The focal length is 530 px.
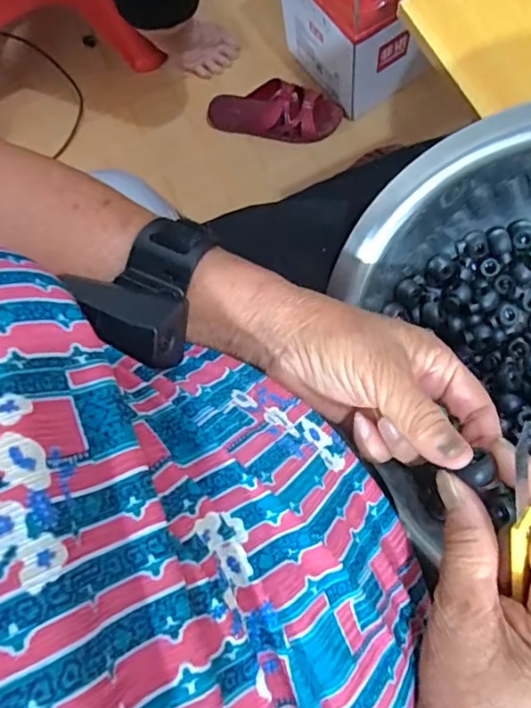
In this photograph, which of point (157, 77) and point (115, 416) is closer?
point (115, 416)

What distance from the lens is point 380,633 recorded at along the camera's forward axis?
23.1cm

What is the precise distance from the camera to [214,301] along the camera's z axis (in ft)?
0.918

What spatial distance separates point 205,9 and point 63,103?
33.5cm

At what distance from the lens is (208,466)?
0.711 ft

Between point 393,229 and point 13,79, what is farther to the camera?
point 13,79

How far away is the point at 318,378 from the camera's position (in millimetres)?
270

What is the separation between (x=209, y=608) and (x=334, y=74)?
868 millimetres

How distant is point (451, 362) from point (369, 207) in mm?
108

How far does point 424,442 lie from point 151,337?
133mm

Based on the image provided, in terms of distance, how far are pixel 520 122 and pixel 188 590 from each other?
26.7cm

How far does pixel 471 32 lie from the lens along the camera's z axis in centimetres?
36.2

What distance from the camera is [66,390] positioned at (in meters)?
0.177

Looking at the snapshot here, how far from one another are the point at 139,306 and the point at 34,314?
7.5 cm

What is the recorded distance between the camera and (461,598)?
8.93 inches

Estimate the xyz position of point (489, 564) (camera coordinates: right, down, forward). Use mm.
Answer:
(95, 87, 230)

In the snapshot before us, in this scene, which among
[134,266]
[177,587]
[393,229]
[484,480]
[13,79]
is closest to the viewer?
[177,587]

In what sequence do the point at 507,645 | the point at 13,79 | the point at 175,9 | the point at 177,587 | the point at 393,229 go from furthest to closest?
the point at 13,79 > the point at 175,9 > the point at 393,229 > the point at 507,645 > the point at 177,587

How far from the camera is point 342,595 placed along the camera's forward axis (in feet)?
0.726

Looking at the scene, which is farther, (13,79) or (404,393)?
(13,79)

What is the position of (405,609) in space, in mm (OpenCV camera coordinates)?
(66, 116, 259)

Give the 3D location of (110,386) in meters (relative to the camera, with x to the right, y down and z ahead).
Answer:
(-0.050, 0.010, 0.185)

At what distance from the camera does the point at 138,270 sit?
0.281 meters
